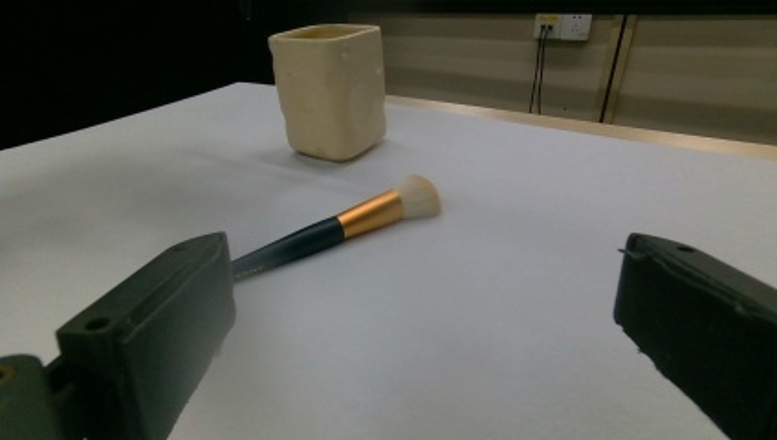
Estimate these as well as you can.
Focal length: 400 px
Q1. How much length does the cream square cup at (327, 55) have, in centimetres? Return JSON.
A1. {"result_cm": 13.4}

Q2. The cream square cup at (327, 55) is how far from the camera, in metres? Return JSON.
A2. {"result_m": 0.315}

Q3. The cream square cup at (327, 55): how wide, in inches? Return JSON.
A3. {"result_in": 3.7}

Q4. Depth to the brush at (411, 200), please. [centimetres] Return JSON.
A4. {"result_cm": 27.5}

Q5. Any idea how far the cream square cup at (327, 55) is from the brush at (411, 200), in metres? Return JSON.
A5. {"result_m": 0.139}

